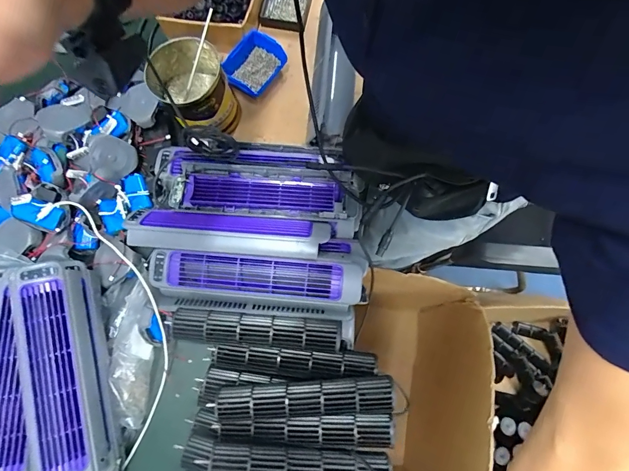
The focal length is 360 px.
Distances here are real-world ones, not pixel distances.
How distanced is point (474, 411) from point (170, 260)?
0.68m

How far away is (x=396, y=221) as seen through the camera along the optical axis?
62.8cm

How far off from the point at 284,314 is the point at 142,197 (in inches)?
13.27

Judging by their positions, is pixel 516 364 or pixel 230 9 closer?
pixel 230 9

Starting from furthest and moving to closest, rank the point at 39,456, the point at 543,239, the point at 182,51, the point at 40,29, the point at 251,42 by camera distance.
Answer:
the point at 543,239
the point at 251,42
the point at 182,51
the point at 39,456
the point at 40,29

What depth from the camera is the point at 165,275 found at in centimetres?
51.1

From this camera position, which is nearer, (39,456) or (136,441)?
(39,456)

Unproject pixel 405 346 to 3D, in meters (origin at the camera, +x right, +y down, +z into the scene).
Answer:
(0.308, 0.373, 1.207)

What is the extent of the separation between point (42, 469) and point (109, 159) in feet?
1.48

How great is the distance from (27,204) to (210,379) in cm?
39.2

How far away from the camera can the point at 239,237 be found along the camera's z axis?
51.6cm

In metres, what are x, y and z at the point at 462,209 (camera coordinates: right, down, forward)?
(0.198, -0.034, 0.479)

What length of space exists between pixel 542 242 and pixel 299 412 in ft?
2.43

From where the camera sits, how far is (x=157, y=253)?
1.672ft

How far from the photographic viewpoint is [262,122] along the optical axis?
67.3cm

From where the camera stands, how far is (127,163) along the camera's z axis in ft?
2.05

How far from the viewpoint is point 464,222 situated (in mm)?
514

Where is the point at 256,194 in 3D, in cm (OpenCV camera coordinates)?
(-9.3, -6.6, 57.1)

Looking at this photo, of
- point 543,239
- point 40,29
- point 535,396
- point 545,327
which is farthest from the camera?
point 545,327

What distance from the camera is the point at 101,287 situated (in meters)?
0.58

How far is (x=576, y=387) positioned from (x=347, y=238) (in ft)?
1.15

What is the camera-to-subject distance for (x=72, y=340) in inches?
19.22

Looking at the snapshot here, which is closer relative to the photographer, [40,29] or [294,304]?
[40,29]
